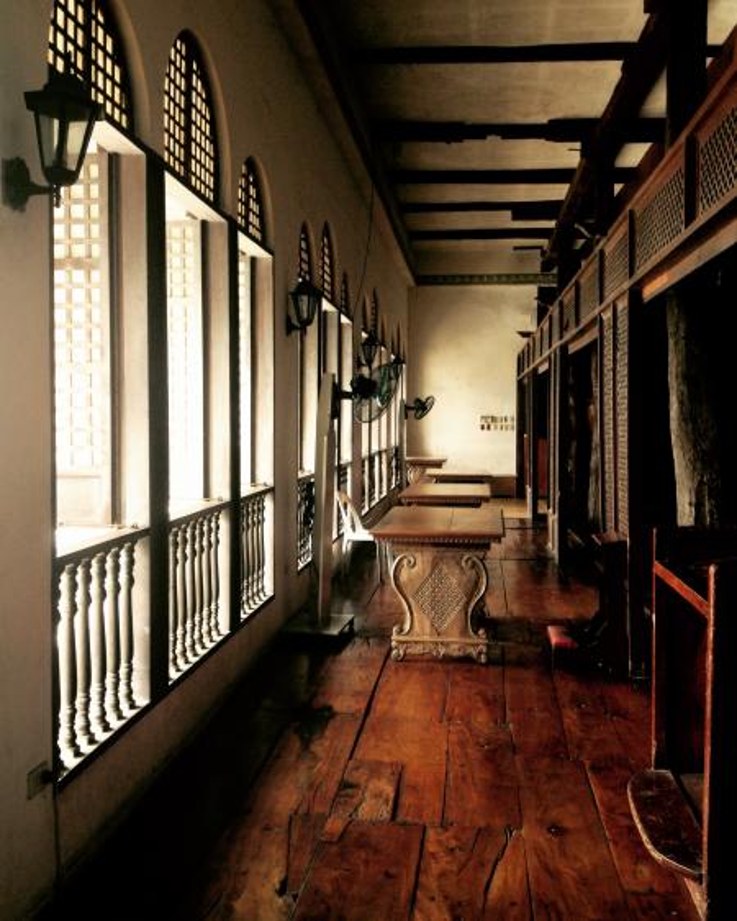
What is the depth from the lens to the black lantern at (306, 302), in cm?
591.0
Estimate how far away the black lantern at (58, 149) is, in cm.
242.4
